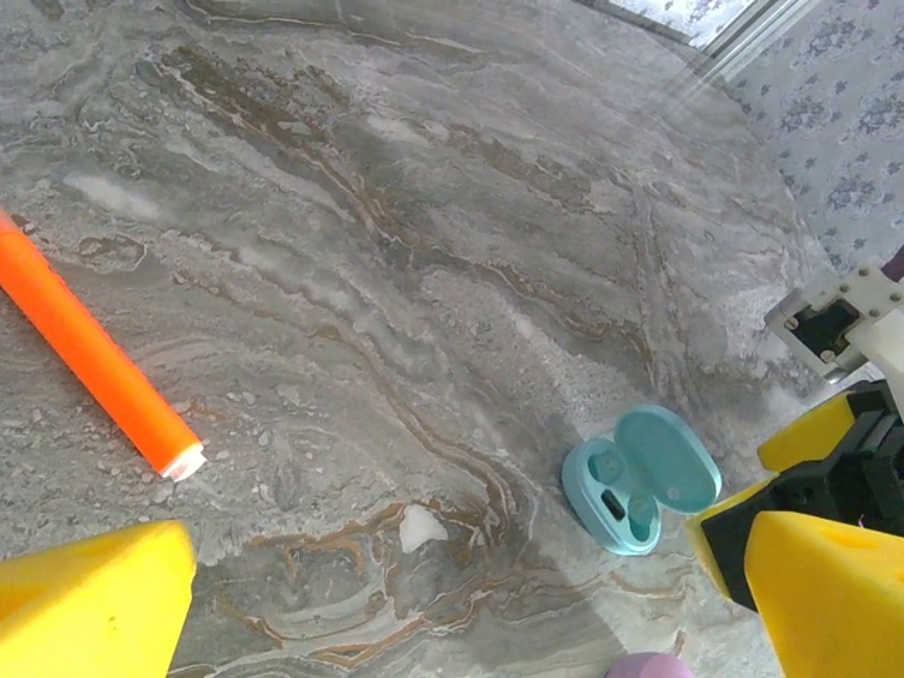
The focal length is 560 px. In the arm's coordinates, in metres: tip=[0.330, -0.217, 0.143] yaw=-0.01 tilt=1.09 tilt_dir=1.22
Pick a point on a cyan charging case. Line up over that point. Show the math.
Cyan charging case: at (619, 480)
Going straight down, the gripper lands at: (269, 608)
Error right in the image ≈ 0.152 m
Error up in the image ≈ 0.063 m
Image right, in the arm's axes = (cos(yaw), sin(yaw)) = (cos(-0.01), sin(-0.01)) = (1.000, -0.010)
Image up, in the arm's axes = (-sin(yaw), cos(yaw)) = (0.010, 1.000)
Move = error right × image right + error up × image up = 0.152 × (1.000, -0.010) + 0.063 × (0.010, 1.000) = (0.153, 0.061) m
Target = tip + move = (0.330, -0.217) + (0.153, 0.061) = (0.483, -0.156) m
Distance to move = √(0.153² + 0.061²) = 0.165 m
Lined up before the move (within 0.02 m)? 0.165 ≥ 0.02, so no
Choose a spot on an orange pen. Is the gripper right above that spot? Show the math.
Orange pen: at (117, 384)
Going straight down, the gripper lands at: (269, 608)
Error right in the image ≈ -0.065 m
Error up in the image ≈ 0.061 m
Image right, in the arm's axes = (cos(yaw), sin(yaw)) = (cos(-0.01), sin(-0.01)) = (1.000, -0.010)
Image up, in the arm's axes = (-sin(yaw), cos(yaw)) = (0.010, 1.000)
Move = error right × image right + error up × image up = -0.065 × (1.000, -0.010) + 0.061 × (0.010, 1.000) = (-0.064, 0.062) m
Target = tip + move = (0.330, -0.217) + (-0.064, 0.062) = (0.266, -0.155) m
Distance to move = √((-0.064)² + 0.062²) = 0.089 m
Lined up (within 0.02 m)? 0.089 ≥ 0.02, so no
